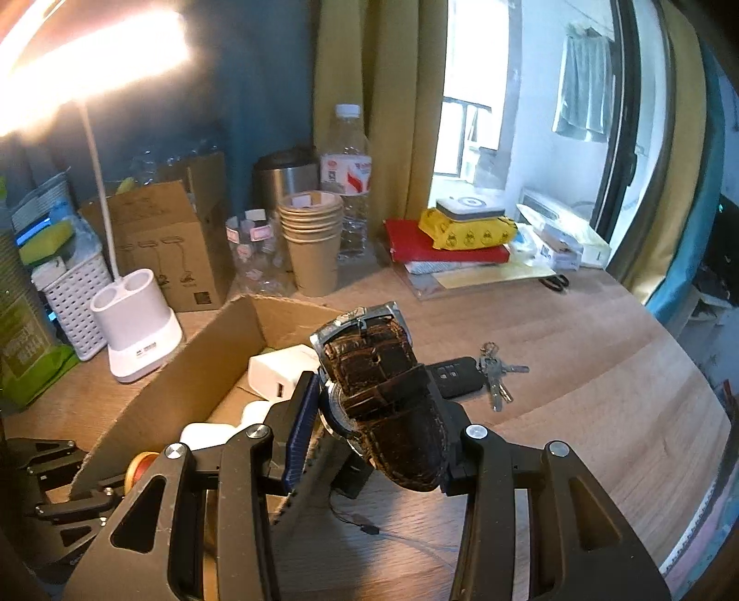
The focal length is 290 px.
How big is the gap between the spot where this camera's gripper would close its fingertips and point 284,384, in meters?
0.08

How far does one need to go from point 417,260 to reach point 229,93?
338mm

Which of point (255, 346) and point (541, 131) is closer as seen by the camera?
point (255, 346)

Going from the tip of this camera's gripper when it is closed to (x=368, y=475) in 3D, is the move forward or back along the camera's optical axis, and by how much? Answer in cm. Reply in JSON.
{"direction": "forward", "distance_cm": 3.9}

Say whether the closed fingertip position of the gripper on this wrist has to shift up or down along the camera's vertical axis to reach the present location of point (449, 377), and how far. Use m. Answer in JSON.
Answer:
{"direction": "down", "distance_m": 0.028}

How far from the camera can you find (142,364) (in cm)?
22.9

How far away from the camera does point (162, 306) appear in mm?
274

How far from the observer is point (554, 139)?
1684 mm

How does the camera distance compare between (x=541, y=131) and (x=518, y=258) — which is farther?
(x=541, y=131)

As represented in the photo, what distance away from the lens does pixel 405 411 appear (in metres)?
0.08

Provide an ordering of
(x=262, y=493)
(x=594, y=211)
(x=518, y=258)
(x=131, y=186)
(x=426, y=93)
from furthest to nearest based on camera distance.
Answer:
(x=594, y=211), (x=518, y=258), (x=426, y=93), (x=131, y=186), (x=262, y=493)

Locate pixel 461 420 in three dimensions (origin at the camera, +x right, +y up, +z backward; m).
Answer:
(0.032, -0.039, -0.085)

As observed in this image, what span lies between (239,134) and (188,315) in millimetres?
242

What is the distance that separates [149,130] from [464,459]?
0.45 meters

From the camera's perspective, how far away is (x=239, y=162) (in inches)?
12.70

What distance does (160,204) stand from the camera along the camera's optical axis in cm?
22.2

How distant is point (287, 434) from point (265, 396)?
130mm

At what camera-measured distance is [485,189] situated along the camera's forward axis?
1965 millimetres

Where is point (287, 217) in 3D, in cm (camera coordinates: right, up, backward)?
(-8.1, 9.0, -28.6)

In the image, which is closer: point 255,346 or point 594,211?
point 255,346

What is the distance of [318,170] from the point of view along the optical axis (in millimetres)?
339

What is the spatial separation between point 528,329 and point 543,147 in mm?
2316

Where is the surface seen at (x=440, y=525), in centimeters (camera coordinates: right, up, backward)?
(5.2, -15.2, -14.6)

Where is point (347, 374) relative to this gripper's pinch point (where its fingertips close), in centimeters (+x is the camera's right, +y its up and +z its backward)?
(-0.7, 1.4, 4.0)

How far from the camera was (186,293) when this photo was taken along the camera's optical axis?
0.30 metres

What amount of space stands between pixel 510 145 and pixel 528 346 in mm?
2140

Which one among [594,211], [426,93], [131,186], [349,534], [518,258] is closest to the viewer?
[349,534]
